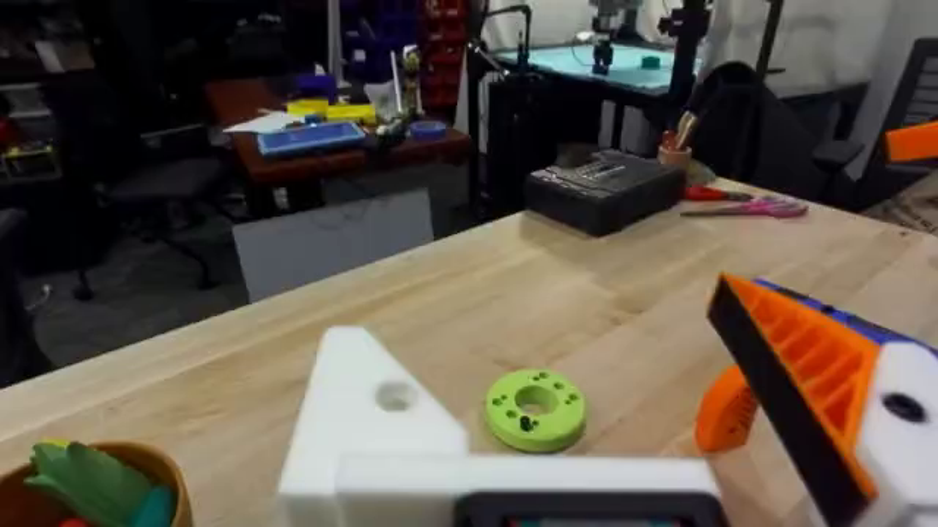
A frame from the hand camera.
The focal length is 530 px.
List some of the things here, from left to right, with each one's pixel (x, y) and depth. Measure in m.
- green plastic leaf: [52, 460]; 0.308 m
- green plastic leaf: [119, 483]; 0.317 m
- black office chair: [135, 177]; 2.483 m
- white board: [283, 253]; 1.618 m
- blue tablet: [286, 142]; 1.524 m
- yellow box: [296, 107]; 1.939 m
- yellow box: [361, 113]; 1.888 m
- blue tape roll: [428, 129]; 1.714 m
- green round disc: [532, 410]; 0.487 m
- black box: [601, 196]; 0.789 m
- pencil cup: [680, 158]; 0.982 m
- black office chair: [745, 132]; 1.617 m
- pink scissors: [765, 205]; 0.878 m
- black office chair: [915, 101]; 1.578 m

